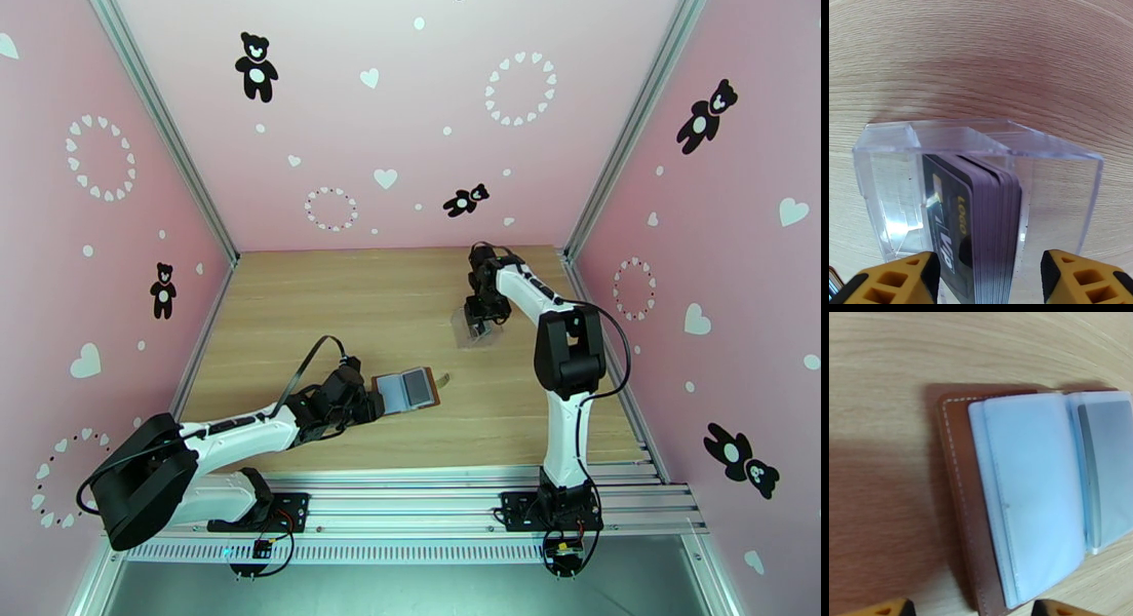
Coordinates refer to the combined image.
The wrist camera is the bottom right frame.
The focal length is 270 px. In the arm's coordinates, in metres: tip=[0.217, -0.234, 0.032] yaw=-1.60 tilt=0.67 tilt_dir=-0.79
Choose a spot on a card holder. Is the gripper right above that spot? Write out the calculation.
Card holder: at (957, 491)
Spot straight below the gripper: (945, 586)
Gap right in the picture ≈ 0.001 m
Gap up in the picture ≈ 0.044 m
Picture right, in the arm's axes = (cos(yaw), sin(yaw)) = (cos(-1.60), sin(-1.60)) = (-0.029, -1.000)
Picture up, in the arm's axes = (-sin(yaw), cos(yaw)) = (1.000, -0.029)
Move = gap right · picture right + gap up · picture up = 0.001 · (-0.029, -1.000) + 0.044 · (1.000, -0.029) = (0.044, -0.002) m
Target = tip + move = (0.217, -0.234) + (0.044, -0.002) = (0.261, -0.236) m
Length of the move = √(0.044² + (-0.002)²) = 0.044 m
Lined up (within 0.02 m)? 0.044 ≥ 0.02, so no
